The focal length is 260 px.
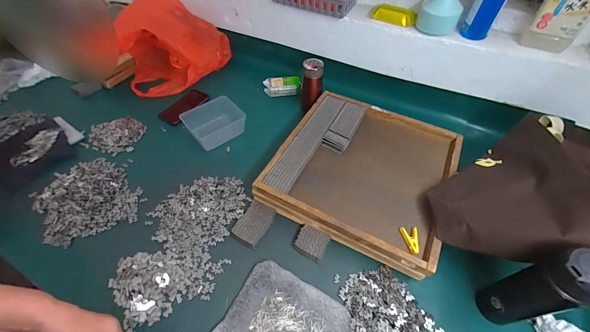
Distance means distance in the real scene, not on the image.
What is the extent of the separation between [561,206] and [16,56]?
1.624 meters

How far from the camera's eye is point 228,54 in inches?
41.27

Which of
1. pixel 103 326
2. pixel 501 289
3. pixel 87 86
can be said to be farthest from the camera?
pixel 87 86

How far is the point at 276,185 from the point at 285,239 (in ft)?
0.402

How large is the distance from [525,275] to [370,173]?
33.4cm

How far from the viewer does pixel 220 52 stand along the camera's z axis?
3.440 ft

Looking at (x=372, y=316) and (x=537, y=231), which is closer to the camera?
(x=537, y=231)

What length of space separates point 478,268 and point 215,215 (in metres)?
0.578

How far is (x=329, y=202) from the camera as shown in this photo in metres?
0.615

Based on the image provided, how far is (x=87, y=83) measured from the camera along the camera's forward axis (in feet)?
3.175

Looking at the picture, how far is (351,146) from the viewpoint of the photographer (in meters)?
0.687

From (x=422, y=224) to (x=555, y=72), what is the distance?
537 millimetres

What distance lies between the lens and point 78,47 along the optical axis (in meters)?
1.012

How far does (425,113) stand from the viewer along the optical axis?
35.67 inches

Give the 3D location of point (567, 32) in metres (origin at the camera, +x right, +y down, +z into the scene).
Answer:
(0.638, -0.313, 0.614)

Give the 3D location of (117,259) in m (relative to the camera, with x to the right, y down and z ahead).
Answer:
(-0.379, 0.199, 0.559)

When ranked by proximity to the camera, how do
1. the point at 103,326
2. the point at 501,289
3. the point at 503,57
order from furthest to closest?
the point at 503,57 → the point at 501,289 → the point at 103,326

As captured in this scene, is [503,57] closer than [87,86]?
Yes

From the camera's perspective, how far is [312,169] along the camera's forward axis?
653 millimetres

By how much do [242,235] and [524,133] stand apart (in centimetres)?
66.0

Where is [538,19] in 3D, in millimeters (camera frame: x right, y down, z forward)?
(584, -351, 629)

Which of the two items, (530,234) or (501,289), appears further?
(501,289)

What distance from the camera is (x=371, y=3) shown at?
3.066 ft
